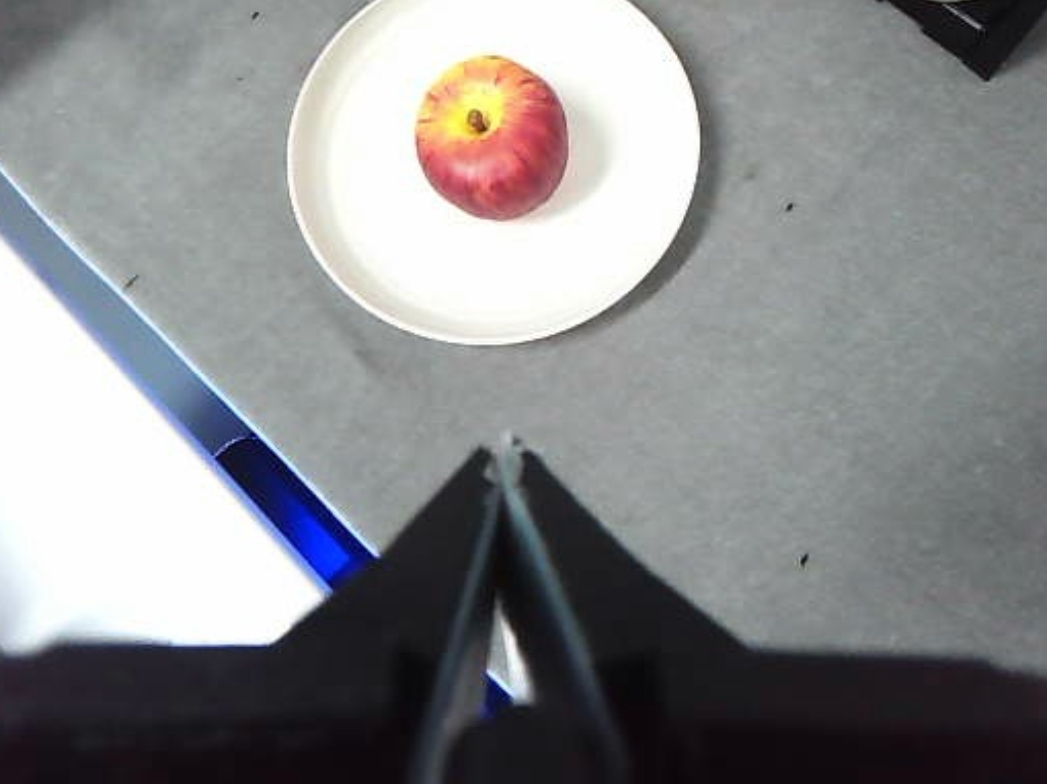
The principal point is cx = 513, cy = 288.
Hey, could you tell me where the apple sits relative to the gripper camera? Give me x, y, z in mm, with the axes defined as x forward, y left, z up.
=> (409, 10, 72)
